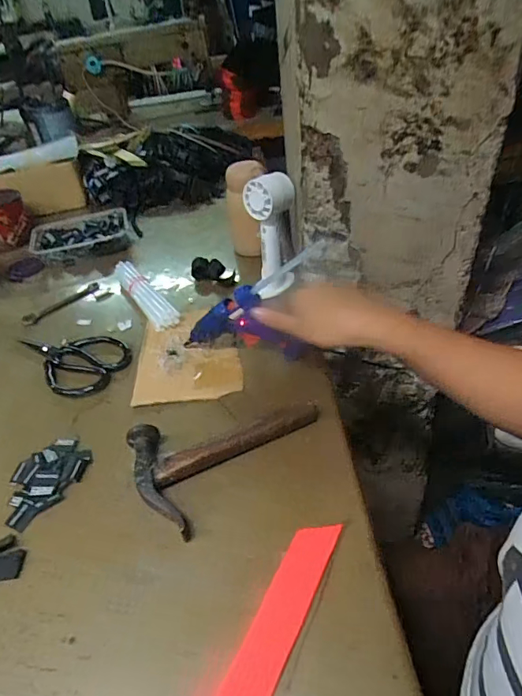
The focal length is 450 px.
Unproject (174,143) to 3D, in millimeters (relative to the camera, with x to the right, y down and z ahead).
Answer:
(-197, -467, 1031)

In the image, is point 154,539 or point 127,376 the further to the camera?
point 127,376

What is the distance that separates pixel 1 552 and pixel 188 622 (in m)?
0.182

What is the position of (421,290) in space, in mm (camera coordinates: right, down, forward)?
(214, -76, 601)

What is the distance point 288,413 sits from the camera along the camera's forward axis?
466 millimetres

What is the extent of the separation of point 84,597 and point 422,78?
55.6 centimetres

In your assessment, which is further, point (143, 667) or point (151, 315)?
point (151, 315)

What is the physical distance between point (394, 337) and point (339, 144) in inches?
8.44

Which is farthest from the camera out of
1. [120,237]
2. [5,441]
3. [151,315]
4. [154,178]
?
[154,178]

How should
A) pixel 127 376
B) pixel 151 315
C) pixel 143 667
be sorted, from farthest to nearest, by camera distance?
pixel 151 315 > pixel 127 376 > pixel 143 667

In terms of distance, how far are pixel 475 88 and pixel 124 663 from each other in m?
0.589

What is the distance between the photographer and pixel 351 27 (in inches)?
15.75

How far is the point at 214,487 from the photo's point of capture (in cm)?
42.6

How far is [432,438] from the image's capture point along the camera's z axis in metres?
0.835

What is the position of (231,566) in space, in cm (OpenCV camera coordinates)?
(-2.4, 17.9, 36.9)

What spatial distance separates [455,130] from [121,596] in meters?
0.542

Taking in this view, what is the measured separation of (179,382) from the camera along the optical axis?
532 millimetres

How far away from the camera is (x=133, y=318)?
64.3 centimetres

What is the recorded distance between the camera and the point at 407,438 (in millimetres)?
822

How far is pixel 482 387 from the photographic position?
1.362 feet

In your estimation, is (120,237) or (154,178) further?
(154,178)

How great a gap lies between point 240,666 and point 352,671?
0.254ft

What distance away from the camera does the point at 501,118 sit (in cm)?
46.7
